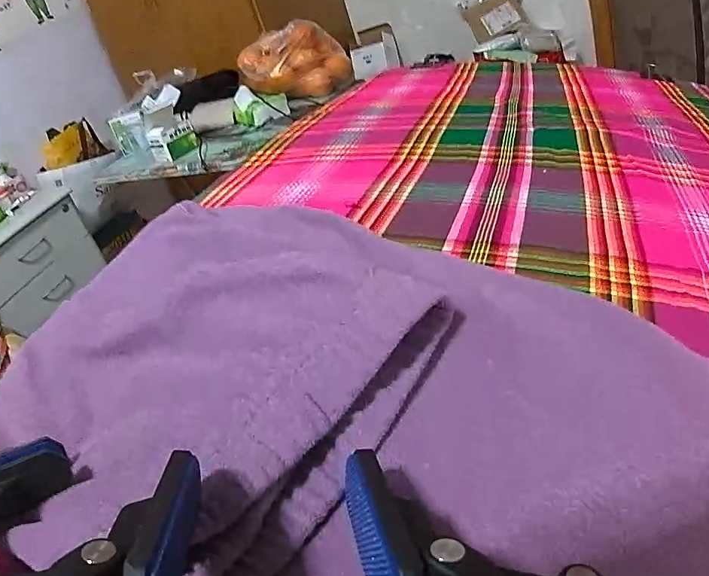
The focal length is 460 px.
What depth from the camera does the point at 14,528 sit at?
0.11 meters

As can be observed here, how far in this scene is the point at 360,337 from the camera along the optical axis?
6.13 inches

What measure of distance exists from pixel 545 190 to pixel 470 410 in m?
0.18

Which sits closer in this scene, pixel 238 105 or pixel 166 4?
pixel 238 105

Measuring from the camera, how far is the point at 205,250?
0.764 ft

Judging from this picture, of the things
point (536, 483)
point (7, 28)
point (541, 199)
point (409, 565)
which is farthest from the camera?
point (7, 28)

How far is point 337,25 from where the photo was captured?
160.9 centimetres

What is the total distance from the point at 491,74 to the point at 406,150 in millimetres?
285

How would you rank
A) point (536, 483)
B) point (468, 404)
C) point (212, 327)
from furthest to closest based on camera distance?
1. point (212, 327)
2. point (468, 404)
3. point (536, 483)

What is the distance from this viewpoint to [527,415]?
0.450ft

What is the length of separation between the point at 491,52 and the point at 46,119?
63.45 inches

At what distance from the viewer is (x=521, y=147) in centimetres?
32.5

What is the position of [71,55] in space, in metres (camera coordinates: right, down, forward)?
(-1.082, -1.000, 1.452)

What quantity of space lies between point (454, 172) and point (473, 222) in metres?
0.07

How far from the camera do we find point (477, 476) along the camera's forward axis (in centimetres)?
12.5

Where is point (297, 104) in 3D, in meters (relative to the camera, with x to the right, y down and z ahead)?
(-0.127, -0.464, 1.094)

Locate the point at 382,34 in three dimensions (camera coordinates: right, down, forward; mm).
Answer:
(147, -988, 1611)

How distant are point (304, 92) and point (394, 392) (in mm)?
1115

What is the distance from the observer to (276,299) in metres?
0.18

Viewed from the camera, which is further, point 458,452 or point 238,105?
point 238,105

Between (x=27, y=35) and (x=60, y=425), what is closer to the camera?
(x=60, y=425)

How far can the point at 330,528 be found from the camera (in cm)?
12.0

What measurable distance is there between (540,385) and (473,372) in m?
0.02
